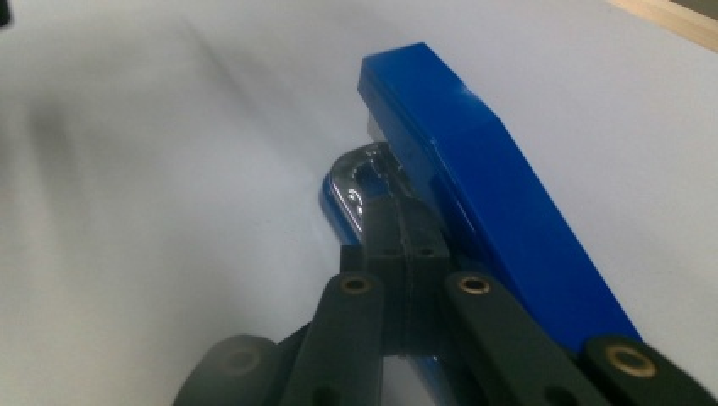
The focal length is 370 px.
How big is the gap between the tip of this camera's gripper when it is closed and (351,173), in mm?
33

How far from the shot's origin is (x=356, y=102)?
0.189 metres

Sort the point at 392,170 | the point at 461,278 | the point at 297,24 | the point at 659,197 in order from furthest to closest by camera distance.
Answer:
the point at 297,24, the point at 659,197, the point at 392,170, the point at 461,278

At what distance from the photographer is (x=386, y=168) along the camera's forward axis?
12.6 cm

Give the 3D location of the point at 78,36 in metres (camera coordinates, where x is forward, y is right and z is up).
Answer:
(0.224, -0.172, 0.102)

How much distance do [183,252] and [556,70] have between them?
0.702 feet

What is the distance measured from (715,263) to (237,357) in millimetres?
170

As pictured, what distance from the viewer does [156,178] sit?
15.7cm

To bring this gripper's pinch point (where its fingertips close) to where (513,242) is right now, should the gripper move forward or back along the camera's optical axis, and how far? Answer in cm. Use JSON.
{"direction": "back", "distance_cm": 2.6}

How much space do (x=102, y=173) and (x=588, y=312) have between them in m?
0.182

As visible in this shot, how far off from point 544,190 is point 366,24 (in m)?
0.188

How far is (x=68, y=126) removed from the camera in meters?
0.176

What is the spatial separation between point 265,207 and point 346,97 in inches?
3.06

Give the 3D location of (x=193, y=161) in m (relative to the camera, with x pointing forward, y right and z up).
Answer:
(0.163, -0.073, 0.018)

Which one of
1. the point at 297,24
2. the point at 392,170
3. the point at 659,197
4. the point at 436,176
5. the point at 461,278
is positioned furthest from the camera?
the point at 297,24

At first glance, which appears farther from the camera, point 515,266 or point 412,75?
point 412,75

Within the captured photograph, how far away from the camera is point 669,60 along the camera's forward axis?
21.6 centimetres

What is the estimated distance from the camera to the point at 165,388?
0.108 m

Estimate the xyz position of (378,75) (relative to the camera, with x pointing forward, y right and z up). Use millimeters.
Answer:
(108, 6, 37)

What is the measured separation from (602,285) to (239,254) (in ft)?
0.369

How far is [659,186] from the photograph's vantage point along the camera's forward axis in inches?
6.20

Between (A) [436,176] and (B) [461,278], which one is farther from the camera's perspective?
(A) [436,176]

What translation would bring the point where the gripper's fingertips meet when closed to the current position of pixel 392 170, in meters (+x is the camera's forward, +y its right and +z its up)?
(0.010, 0.002, 0.017)

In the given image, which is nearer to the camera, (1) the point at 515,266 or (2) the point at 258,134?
(1) the point at 515,266

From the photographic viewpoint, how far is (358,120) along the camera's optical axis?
0.181m

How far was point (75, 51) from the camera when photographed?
8.43 inches

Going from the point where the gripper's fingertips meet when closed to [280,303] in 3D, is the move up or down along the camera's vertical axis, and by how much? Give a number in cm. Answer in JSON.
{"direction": "down", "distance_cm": 2.8}
